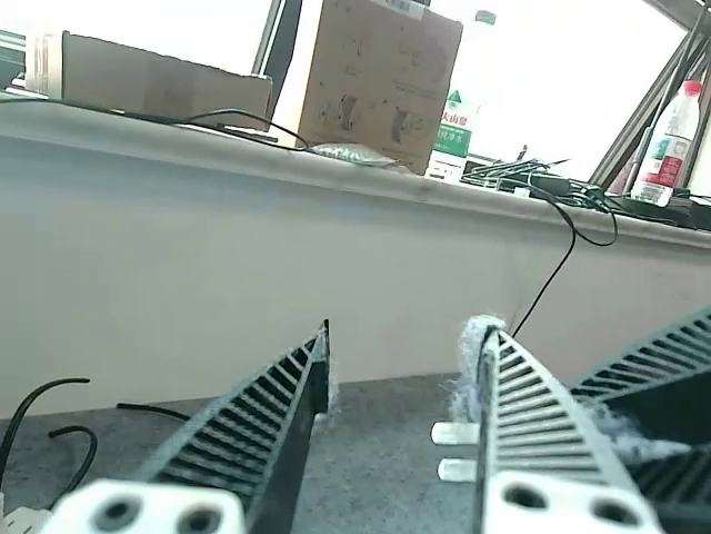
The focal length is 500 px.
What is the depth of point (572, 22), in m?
0.993
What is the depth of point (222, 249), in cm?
49.5
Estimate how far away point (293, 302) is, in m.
0.552
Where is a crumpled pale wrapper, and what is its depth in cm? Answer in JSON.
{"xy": [350, 154], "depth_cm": 51.5}
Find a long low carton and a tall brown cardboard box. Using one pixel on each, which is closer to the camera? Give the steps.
Long low carton: pixel (144, 80), depth ≈ 40.2 cm
Tall brown cardboard box: pixel (372, 72), depth ≈ 50.0 cm
Depths: 40.2 < 50.0
Closer to the camera: long low carton
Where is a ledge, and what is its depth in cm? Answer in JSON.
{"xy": [108, 120], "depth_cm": 40.2}
